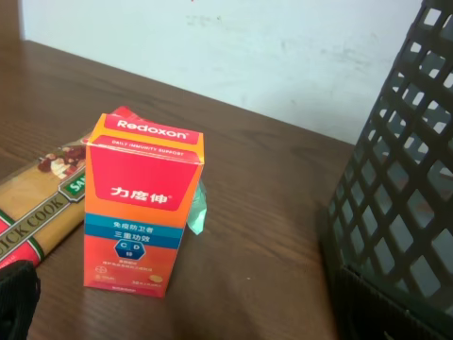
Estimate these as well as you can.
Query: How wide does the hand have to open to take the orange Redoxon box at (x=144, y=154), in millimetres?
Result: approx. 65 millimetres
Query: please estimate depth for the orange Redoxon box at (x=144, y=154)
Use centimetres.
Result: approx. 17.5 centimetres
